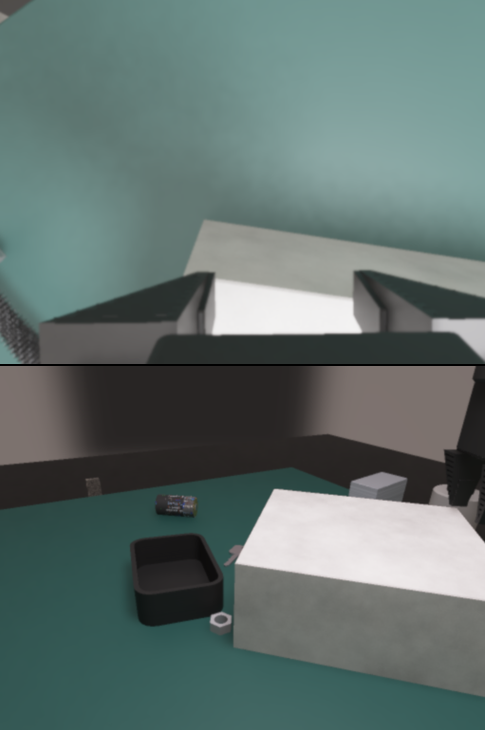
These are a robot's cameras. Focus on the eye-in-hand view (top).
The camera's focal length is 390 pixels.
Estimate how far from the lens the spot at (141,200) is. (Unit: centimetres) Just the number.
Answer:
22.8
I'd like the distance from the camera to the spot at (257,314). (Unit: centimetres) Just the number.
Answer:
14.5
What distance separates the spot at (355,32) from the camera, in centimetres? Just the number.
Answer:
21.7
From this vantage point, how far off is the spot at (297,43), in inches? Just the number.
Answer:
8.6
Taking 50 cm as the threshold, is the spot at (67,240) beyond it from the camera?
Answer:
no
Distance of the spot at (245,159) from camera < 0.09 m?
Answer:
no
